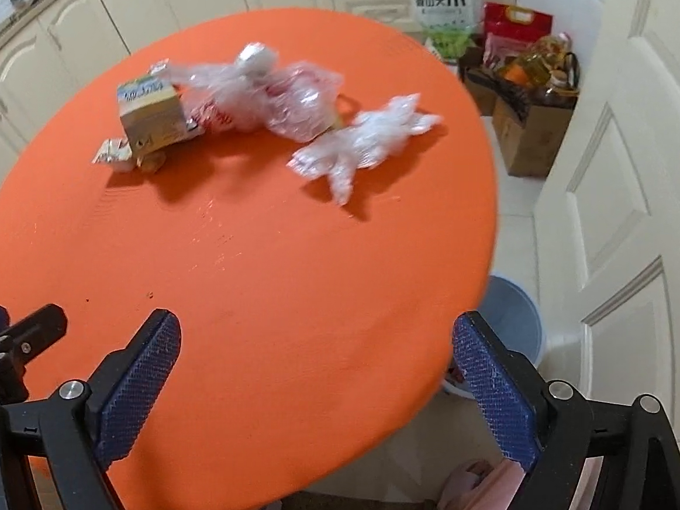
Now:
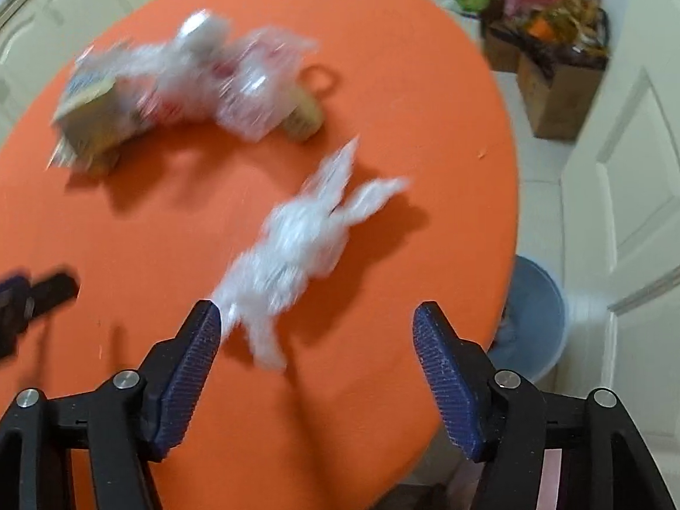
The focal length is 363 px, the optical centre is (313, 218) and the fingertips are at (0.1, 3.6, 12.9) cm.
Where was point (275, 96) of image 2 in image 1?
[322, 112]
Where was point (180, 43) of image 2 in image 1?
[240, 65]
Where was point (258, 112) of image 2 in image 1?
[307, 122]
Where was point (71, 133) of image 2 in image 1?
[131, 130]
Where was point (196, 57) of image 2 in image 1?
[250, 78]
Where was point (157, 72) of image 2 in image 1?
[216, 86]
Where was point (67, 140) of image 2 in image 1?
[126, 137]
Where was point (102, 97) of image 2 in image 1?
[166, 101]
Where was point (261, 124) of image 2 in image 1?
[309, 132]
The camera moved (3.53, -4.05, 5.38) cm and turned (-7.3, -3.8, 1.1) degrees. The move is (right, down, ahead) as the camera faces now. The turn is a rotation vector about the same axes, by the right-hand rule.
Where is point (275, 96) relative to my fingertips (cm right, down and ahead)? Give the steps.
Same point in image 1: (322, 112)
Lens distortion: small
With the camera's turn undone = (322, 112) rotated by (7.3, 3.8, -1.1) degrees = (345, 59)
Disparity in x = 345 - 275 = 70 px
Pixels from centre = 345 - 313 = 32 px
Depth = (focal length * move right - pixels from centre * move ahead) / disparity = (363 * 3.53 - 32 * 5.38) / 70 = (1281.39 - 172.16) / 70 = 1109.23 / 70 = 15.8 cm
Right of the camera ≈ -1.7 cm
Down from the camera ≈ -5.6 cm
From the fingertips = (right, down, depth) - fingertips = (-1.7, -5.6, 15.8) - (0.1, 3.6, 12.9) = (-1.8, -9.2, 2.9) cm
Between the fingers? no
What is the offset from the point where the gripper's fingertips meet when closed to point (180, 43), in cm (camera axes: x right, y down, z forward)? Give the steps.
Same point in image 1: (240, 65)
Lens distortion: too large to triangulate
Estimated depth ≈ 18.2 cm
Right of the camera ≈ -7.7 cm
Down from the camera ≈ -10.1 cm
From the fingertips = (right, down, depth) - fingertips = (-7.7, -10.1, 18.2) - (0.1, 3.6, 12.9) = (-7.8, -13.7, 5.3) cm
Between the fingers? no
